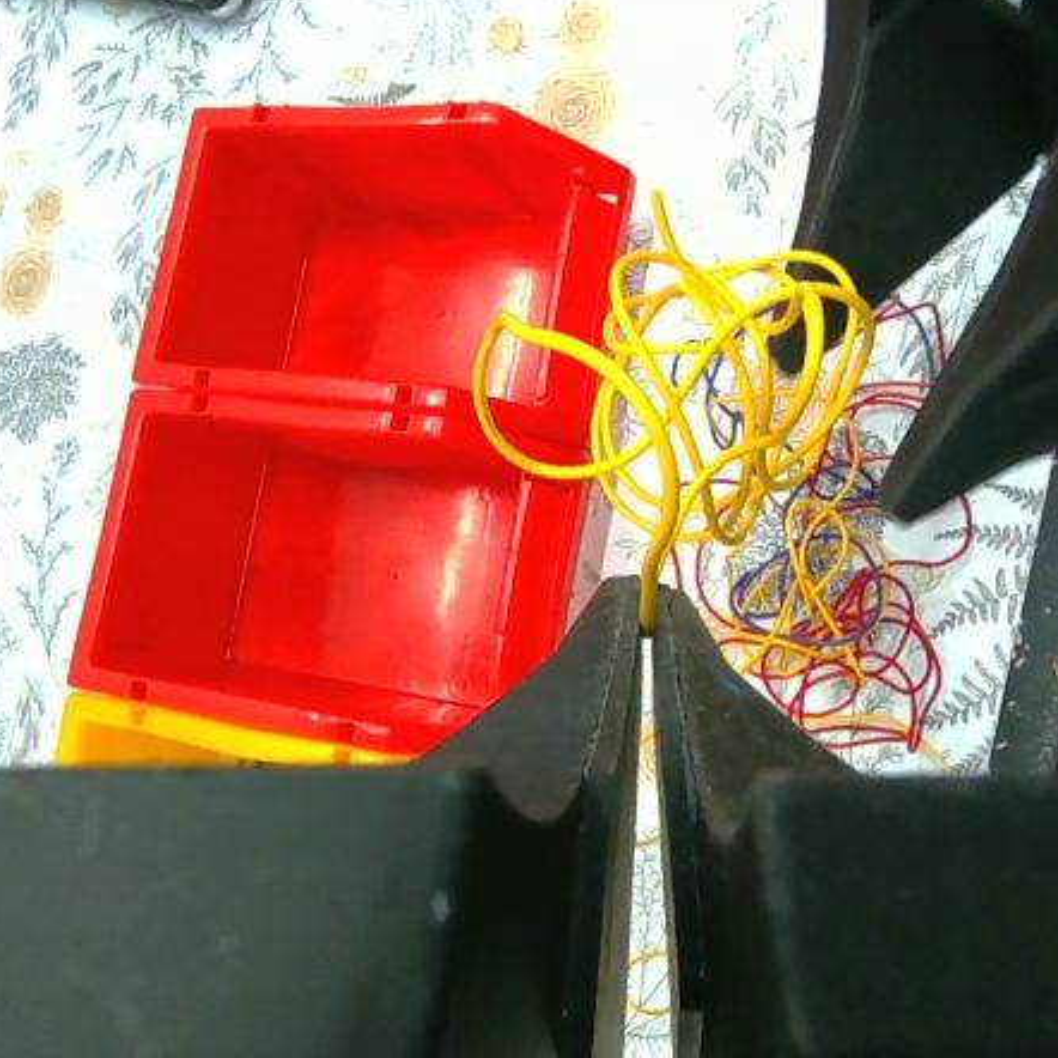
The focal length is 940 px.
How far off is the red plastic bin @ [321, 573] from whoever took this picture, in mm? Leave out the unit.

425

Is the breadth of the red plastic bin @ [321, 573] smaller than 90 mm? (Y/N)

N.

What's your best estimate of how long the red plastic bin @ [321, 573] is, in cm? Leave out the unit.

18.3

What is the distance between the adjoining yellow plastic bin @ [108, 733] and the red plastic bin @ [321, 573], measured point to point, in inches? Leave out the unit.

4.1

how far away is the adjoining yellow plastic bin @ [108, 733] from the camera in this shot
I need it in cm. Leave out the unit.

36.0

